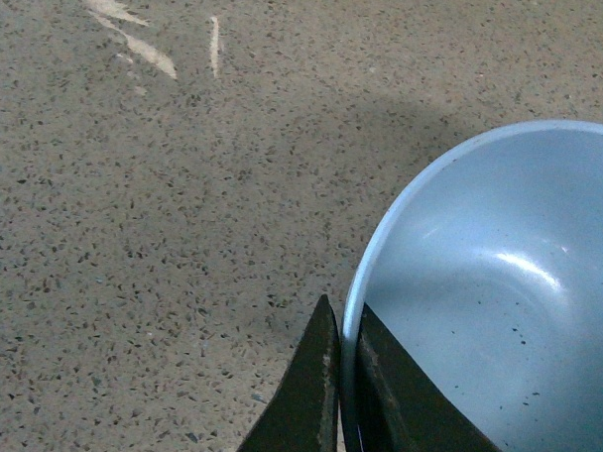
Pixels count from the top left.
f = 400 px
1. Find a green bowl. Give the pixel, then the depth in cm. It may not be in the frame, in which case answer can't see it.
can't see it
2. For the surface at column 589, row 387 and the surface at column 188, row 166, whose distance to the camera is larger?
The surface at column 188, row 166
3. Distance of the blue bowl seen at column 489, row 300 from the lens? Use cm. It may not be in the frame, in which case answer can't see it.
14 centimetres
4. Pick the nearer of the surface at column 198, row 19 and the surface at column 457, row 338.
The surface at column 457, row 338
